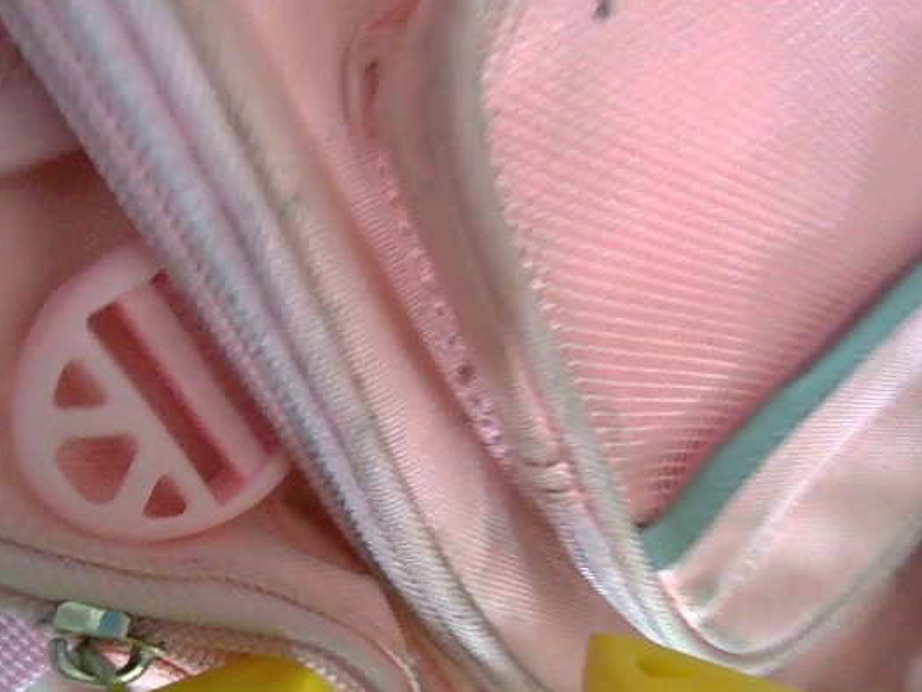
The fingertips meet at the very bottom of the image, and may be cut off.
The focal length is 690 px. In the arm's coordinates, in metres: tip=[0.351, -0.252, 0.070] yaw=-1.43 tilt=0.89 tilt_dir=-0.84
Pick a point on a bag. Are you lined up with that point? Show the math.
Bag: pixel (451, 425)
Going straight down, the gripper lands at: (458, 669)
Offset right in the picture ≈ -0.003 m
Offset up in the picture ≈ 0.034 m
Picture right, in the arm's axes = (cos(yaw), sin(yaw)) = (cos(-1.43), sin(-1.43)) = (0.140, -0.990)
Picture up, in the arm's axes = (-sin(yaw), cos(yaw)) = (0.990, 0.140)
Move = offset right × picture right + offset up × picture up = -0.003 × (0.140, -0.990) + 0.034 × (0.990, 0.140) = (0.033, 0.008) m
Target = tip + move = (0.351, -0.252) + (0.033, 0.008) = (0.384, -0.244) m
Distance to move = √(0.033² + 0.008²) = 0.034 m
Lined up (within 0.02 m)? 0.034 ≥ 0.02, so no
